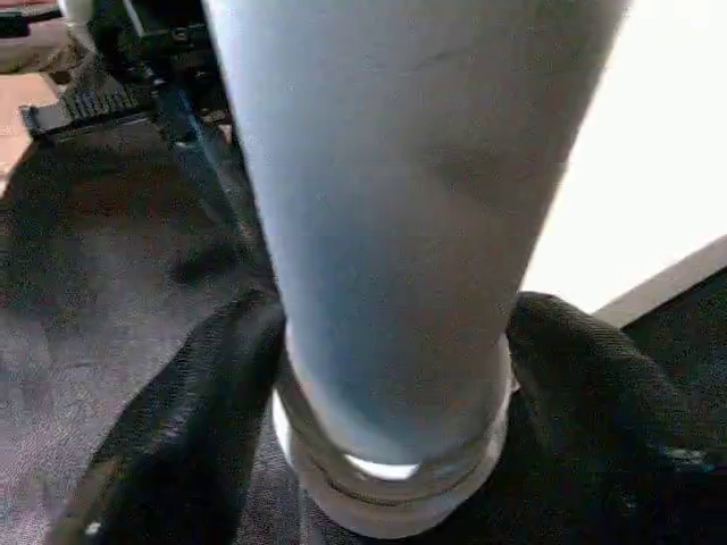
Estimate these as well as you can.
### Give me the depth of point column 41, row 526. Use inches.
5.2

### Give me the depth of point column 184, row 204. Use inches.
8.5

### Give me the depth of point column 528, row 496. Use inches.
5.6

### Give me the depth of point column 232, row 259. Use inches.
7.8

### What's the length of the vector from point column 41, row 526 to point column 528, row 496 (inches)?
5.8

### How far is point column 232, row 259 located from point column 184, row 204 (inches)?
1.7

